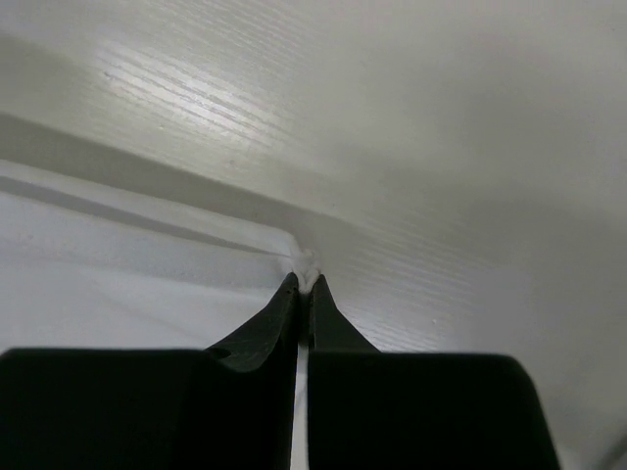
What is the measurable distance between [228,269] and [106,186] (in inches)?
2.64

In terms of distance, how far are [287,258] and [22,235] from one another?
0.125 meters

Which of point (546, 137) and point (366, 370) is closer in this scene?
point (366, 370)

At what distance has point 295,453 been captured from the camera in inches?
3.17

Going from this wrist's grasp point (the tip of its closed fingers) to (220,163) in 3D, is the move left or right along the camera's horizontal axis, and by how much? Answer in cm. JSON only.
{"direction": "left", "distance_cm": 3.9}

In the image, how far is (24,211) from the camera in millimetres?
175

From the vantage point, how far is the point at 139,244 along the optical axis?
18.2 cm

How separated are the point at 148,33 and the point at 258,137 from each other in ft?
0.195

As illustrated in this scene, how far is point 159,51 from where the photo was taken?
15.7 centimetres

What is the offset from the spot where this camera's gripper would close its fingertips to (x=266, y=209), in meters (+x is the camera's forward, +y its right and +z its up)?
(0.028, -0.020, 0.030)

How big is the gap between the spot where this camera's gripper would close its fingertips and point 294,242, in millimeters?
36

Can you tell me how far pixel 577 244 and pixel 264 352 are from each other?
17.2 cm

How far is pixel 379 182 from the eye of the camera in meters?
0.174

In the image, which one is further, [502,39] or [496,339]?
[496,339]

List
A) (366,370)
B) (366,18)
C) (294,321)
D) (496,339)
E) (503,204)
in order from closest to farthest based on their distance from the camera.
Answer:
(366,370), (294,321), (366,18), (503,204), (496,339)

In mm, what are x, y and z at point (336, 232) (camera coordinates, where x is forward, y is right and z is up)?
(181, 7, 0)

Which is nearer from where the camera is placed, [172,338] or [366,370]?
[366,370]

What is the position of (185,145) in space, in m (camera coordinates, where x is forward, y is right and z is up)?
(0.169, -0.060, 0.038)

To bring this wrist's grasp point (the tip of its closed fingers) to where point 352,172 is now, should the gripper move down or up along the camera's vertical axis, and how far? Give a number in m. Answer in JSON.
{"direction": "up", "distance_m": 0.046}

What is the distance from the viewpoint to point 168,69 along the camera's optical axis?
159 millimetres

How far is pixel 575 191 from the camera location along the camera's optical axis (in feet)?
0.572

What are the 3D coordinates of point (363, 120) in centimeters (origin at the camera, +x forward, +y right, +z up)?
(16.5, 1.8, 4.8)

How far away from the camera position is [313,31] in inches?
6.08

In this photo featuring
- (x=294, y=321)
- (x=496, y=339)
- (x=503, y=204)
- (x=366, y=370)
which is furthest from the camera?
(x=496, y=339)

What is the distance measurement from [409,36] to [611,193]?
0.117m

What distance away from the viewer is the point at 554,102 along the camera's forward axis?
162mm

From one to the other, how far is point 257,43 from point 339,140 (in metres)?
0.052
